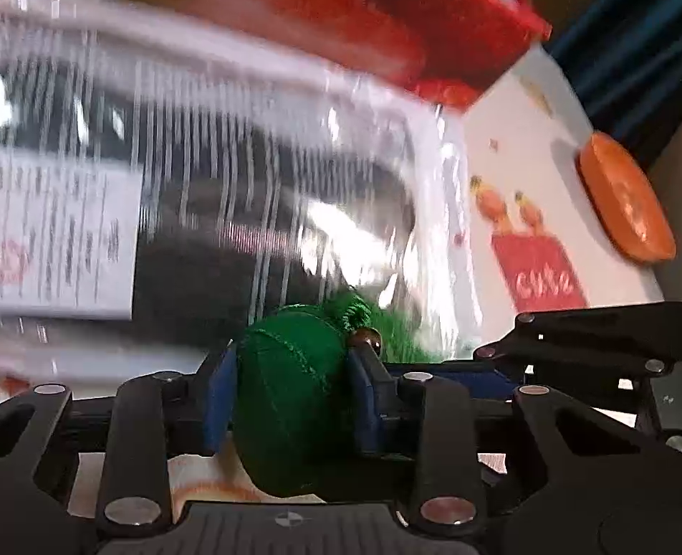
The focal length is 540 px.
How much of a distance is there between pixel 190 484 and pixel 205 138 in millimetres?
128

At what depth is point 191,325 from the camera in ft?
0.61

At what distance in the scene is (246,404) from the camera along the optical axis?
13.9cm

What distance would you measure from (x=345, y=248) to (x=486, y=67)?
0.477 ft

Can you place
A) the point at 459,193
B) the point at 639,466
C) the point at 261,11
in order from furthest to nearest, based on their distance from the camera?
the point at 459,193, the point at 261,11, the point at 639,466

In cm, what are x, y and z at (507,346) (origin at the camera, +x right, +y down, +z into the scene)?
(6.3, 2.7, 19.6)

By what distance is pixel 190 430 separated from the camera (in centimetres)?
9.3

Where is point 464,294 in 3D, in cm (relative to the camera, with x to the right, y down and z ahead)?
(6.8, 1.0, 28.8)

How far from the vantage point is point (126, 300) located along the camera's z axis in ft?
0.56

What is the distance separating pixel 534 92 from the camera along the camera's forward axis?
1.815 ft

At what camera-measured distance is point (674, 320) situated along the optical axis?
17.6 centimetres

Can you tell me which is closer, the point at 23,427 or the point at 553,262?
the point at 23,427

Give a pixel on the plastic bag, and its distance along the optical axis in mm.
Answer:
[173,188], 177 mm

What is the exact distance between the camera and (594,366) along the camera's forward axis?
0.17 metres

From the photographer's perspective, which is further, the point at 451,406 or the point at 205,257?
the point at 205,257

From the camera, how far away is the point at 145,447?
7.4 cm

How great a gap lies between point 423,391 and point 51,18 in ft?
0.58

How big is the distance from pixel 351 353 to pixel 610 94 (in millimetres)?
885
